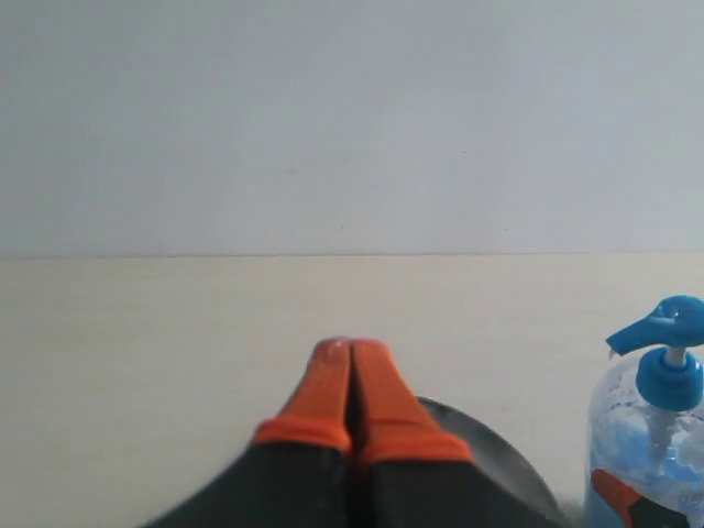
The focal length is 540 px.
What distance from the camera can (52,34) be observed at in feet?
1.632

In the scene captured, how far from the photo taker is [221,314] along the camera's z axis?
0.581 metres

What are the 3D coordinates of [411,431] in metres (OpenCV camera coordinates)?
(0.009, 0.029, 0.081)

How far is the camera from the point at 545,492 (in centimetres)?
45.4

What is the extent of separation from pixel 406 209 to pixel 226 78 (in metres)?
0.280

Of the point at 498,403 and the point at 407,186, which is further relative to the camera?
the point at 407,186

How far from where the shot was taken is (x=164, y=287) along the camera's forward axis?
1.977 ft

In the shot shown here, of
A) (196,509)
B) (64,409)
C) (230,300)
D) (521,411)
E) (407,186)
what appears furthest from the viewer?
(407,186)

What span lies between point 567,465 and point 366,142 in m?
0.391

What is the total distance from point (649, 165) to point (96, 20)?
0.713 m

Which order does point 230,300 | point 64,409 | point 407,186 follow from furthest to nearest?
point 407,186 → point 230,300 → point 64,409

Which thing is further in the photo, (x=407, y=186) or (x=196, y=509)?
(x=407, y=186)

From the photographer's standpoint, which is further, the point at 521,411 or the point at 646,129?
the point at 646,129

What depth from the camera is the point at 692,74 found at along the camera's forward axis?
2.280ft

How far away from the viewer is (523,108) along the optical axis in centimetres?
66.8

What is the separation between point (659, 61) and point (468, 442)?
52.2 cm

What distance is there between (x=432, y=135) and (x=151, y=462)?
45.6 cm

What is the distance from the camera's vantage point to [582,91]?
0.674 m

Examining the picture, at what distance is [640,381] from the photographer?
1.063 feet

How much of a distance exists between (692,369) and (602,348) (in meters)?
0.353

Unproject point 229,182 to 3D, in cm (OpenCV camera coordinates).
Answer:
(-13.9, -6.6, 62.0)

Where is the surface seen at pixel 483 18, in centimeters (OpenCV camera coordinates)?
(14.4, -24.0, 59.1)

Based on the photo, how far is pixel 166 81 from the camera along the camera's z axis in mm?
544
